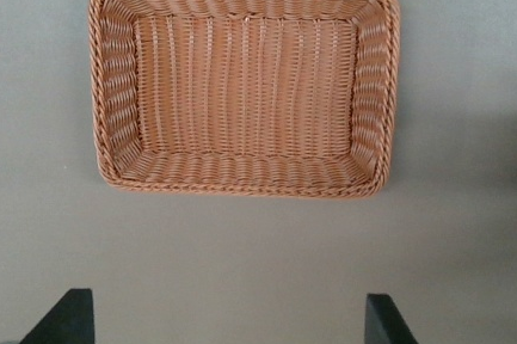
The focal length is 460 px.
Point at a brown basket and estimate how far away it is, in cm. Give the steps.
Position in the image: (238, 85)
Endpoints: (92, 81), (394, 92)
Apparent size = sqrt((394 - 92)**2 + (92 - 81)**2) = 302 px
Physical size ~ 34.3 cm
Distance from the camera = focal length * physical size / apparent size = 460 * 34.3 / 302 = 52.2 cm
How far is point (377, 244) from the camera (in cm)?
62.3
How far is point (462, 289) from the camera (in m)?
0.63
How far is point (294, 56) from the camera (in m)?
0.57
